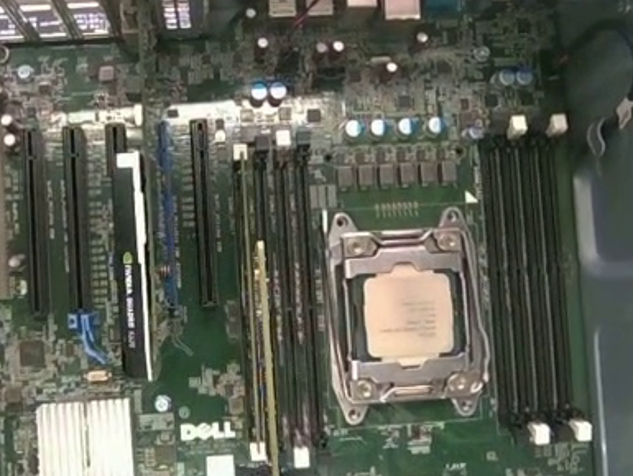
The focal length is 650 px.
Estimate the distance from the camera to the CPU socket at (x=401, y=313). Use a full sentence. Looking through the camera, the CPU socket at (x=401, y=313) is about 321 mm away.
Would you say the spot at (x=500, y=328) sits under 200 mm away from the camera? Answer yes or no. No.
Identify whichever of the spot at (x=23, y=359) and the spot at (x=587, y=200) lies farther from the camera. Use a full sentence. Between the spot at (x=23, y=359) and the spot at (x=587, y=200), the greater distance from the camera belongs to the spot at (x=587, y=200).
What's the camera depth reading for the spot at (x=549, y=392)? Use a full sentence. The spot at (x=549, y=392) appears at a camera distance of 336 mm.
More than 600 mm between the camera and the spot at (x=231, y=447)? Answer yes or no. No.
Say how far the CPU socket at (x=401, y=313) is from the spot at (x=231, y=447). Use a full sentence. The vector from the CPU socket at (x=401, y=313) to the spot at (x=231, y=447) has a length of 105 mm.
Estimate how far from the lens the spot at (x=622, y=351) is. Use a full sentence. The depth of the spot at (x=622, y=351) is 318 mm.
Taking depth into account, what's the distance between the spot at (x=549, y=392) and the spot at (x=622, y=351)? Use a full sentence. The estimated distance from the spot at (x=622, y=351) to the spot at (x=549, y=392) is 40 mm.
